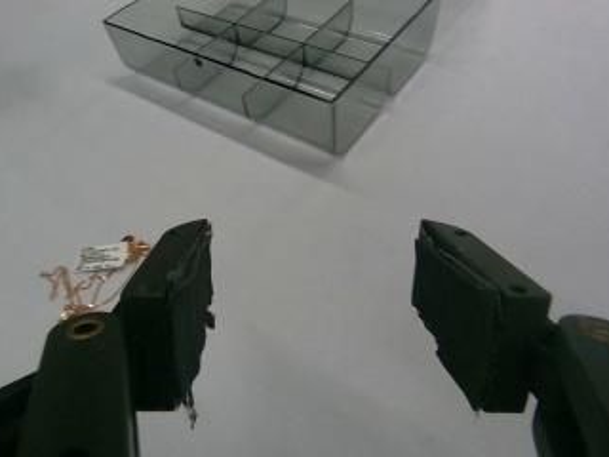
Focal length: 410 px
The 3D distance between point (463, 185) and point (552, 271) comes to 5.9 cm.
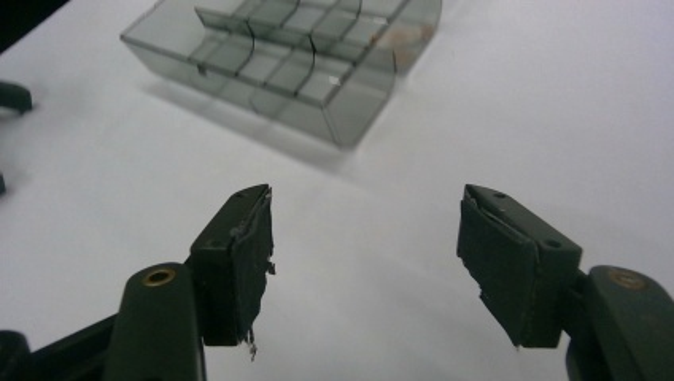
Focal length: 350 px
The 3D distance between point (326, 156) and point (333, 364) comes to 10.8 cm.
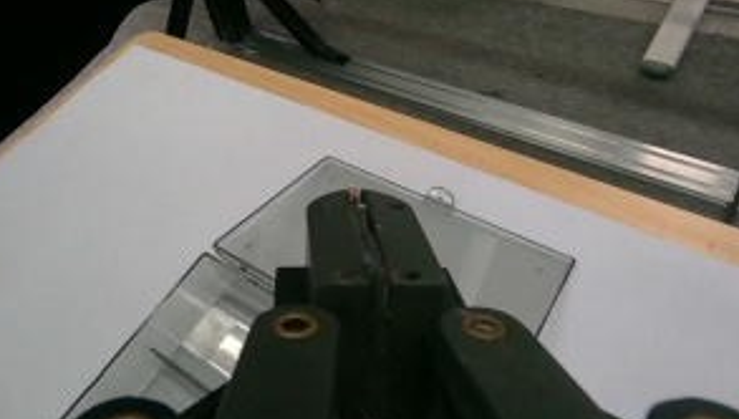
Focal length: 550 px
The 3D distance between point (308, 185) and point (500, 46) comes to 117.8 cm.
